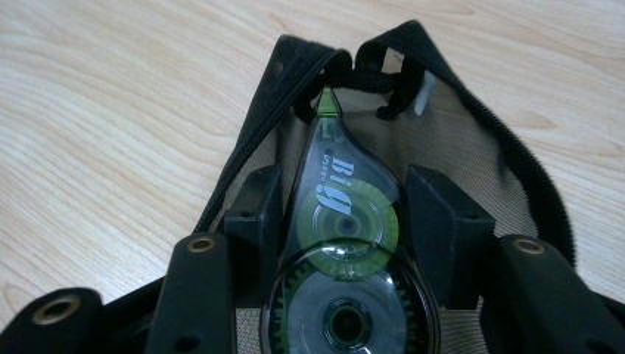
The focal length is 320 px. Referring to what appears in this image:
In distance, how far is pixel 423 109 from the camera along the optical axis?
7.24 inches

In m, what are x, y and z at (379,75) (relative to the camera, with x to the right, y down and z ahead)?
(0.032, -0.048, 0.153)

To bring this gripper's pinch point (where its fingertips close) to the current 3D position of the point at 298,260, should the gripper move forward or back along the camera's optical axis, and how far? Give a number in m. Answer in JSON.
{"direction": "back", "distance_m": 0.034}

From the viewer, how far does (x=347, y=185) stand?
87mm

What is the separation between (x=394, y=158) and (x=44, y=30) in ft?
0.919

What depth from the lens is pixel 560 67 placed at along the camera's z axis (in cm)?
18.8

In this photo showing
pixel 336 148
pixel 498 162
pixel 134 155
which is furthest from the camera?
pixel 134 155

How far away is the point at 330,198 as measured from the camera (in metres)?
0.086

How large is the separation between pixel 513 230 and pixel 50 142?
0.885 ft

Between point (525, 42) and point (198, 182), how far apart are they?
0.216 metres

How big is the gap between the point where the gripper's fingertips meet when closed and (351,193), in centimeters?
2.7

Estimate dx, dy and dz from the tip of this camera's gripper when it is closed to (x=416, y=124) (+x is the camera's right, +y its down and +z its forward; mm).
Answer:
(50, -36, 69)

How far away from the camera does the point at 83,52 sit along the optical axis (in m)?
0.232

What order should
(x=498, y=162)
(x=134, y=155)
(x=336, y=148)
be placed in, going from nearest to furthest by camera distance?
1. (x=336, y=148)
2. (x=498, y=162)
3. (x=134, y=155)

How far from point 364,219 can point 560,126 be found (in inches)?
6.16

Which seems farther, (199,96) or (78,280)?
(199,96)

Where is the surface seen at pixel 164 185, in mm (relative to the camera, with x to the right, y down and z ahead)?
(-84, 5, 183)

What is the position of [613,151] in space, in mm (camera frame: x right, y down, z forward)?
(156, -13, 165)

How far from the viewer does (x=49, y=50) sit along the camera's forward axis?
23.6 cm

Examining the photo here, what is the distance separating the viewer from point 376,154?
0.177m

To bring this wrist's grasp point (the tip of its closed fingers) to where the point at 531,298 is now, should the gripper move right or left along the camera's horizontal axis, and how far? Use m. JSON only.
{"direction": "right", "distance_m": 0.027}

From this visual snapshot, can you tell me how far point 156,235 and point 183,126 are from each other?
68mm

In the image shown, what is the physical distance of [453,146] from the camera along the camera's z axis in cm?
17.4

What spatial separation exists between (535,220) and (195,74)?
0.691 ft

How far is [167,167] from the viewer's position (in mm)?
187

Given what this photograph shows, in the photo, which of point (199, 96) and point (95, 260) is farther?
point (199, 96)
